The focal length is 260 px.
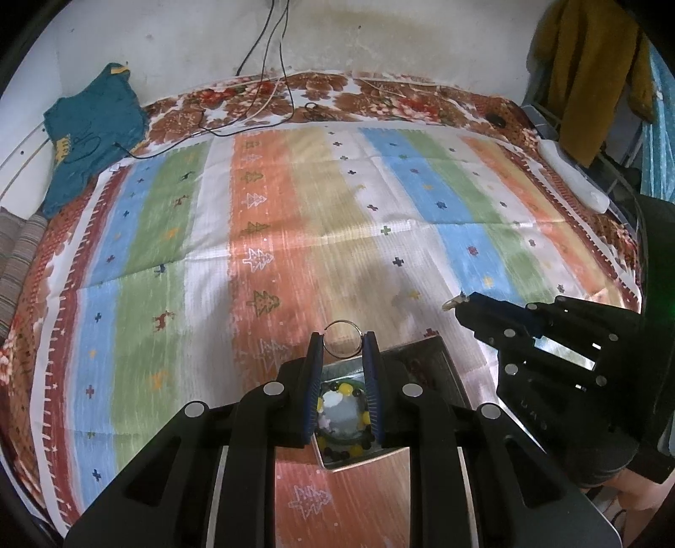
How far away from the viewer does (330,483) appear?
193mm

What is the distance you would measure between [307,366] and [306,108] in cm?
76.9

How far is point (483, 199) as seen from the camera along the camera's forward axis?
48.7 cm

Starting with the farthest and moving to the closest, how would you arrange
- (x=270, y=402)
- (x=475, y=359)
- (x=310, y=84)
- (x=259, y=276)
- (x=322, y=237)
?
1. (x=310, y=84)
2. (x=322, y=237)
3. (x=259, y=276)
4. (x=475, y=359)
5. (x=270, y=402)

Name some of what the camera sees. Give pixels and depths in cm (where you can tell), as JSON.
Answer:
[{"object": "striped cloth", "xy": [295, 219], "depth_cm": 38.8}, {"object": "teal garment", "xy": [89, 135]}, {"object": "metal tray", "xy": [434, 358], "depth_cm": 24.0}, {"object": "thin silver ring", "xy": [343, 324]}]

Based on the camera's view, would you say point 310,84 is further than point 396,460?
Yes

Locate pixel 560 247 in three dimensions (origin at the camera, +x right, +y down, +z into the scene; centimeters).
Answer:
(51.5, -7.3, 44.8)

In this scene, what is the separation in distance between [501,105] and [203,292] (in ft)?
4.139

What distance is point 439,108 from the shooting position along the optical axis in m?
0.741

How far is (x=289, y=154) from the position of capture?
19.31 inches

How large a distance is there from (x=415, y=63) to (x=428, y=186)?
727 millimetres

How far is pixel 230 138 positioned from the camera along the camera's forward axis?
0.518m

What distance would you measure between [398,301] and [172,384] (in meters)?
0.292

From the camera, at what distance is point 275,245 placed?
35.4 cm

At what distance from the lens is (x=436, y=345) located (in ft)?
0.771

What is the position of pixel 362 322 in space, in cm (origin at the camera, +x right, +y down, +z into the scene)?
(2.4, 5.3, 30.7)

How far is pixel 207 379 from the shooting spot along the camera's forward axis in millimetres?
235

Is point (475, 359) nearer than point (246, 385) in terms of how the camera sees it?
No
